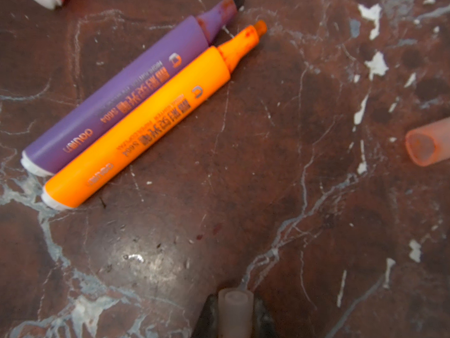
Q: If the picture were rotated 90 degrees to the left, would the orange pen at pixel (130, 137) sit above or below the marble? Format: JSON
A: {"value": "below"}
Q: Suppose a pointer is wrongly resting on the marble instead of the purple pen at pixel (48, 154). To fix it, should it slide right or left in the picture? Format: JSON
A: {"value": "left"}
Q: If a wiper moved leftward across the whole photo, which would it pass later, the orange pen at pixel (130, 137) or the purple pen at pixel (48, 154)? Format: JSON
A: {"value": "the purple pen"}
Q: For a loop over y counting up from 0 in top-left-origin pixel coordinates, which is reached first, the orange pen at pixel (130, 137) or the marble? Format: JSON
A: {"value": "the orange pen"}
